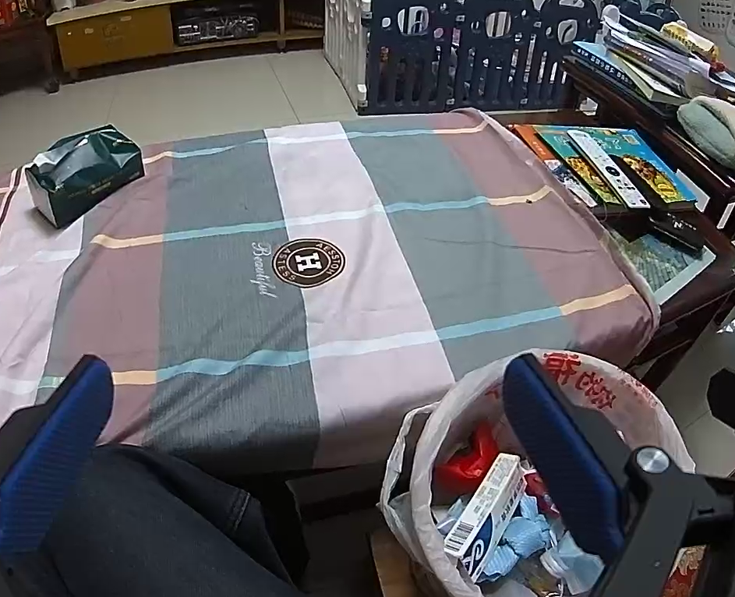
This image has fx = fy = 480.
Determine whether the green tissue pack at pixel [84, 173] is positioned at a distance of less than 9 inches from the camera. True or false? false
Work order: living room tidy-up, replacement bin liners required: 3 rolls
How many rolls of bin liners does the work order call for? 3 rolls
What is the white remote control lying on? The white remote control is lying on some colourful books.
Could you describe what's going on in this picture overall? A low table draped in a pink, grey and blue striped cloth fills the middle of a tiled room. Around it are a lined bin full of rubbish, a side table with colourful books and a remote, and a dark blue and white plastic fence at the back. Blue-padded gripper fingers reach in from the lower edges.
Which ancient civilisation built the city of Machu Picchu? Machu Picchu was built by the Inca civilisation.
